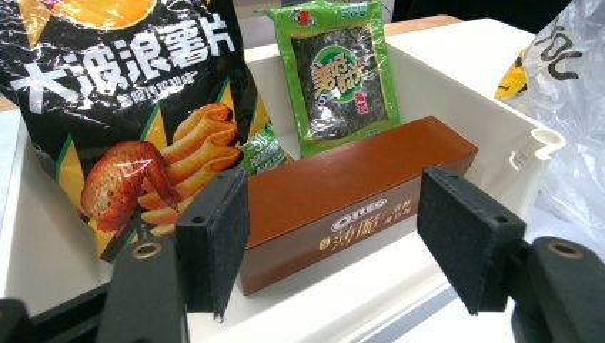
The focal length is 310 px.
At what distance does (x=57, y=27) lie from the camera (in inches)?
5.76

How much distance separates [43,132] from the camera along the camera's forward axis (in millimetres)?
150

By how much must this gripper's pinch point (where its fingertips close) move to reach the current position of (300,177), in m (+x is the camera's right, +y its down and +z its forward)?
(-0.012, 0.002, 0.081)

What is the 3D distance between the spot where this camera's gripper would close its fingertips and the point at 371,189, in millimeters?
85

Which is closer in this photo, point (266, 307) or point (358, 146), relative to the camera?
point (266, 307)

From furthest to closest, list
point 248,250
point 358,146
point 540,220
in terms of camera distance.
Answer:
point 540,220 > point 358,146 > point 248,250

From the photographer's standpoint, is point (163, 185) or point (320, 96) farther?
point (320, 96)

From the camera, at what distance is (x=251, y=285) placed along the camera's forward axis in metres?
0.185

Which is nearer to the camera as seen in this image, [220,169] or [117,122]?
[117,122]

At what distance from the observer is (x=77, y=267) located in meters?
0.174

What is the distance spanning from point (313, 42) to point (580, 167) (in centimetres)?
21.4

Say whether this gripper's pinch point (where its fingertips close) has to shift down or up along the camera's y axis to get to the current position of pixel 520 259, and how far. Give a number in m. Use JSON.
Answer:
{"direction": "down", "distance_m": 0.017}

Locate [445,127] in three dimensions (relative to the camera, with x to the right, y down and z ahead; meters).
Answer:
(0.110, -0.034, 0.238)

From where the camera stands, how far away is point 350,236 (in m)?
0.208

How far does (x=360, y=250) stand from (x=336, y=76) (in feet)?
0.484

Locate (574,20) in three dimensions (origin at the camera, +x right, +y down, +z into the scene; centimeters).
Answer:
(22.1, -12.3, 25.1)

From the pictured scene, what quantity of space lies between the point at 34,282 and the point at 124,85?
100 millimetres

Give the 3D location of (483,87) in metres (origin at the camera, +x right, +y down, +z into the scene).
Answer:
(0.233, -0.108, 0.399)

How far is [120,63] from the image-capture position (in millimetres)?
160

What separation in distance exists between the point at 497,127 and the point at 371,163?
0.101 metres

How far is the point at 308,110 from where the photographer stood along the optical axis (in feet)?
0.844

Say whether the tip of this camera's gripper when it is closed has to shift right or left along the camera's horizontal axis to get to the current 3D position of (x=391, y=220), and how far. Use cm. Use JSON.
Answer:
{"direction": "right", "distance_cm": 5.5}

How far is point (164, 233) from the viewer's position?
191 millimetres

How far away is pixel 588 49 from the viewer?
239 mm

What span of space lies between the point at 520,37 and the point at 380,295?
1.854ft

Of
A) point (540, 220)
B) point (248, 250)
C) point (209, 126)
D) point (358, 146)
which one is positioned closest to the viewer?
point (248, 250)

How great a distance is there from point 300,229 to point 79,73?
0.449ft
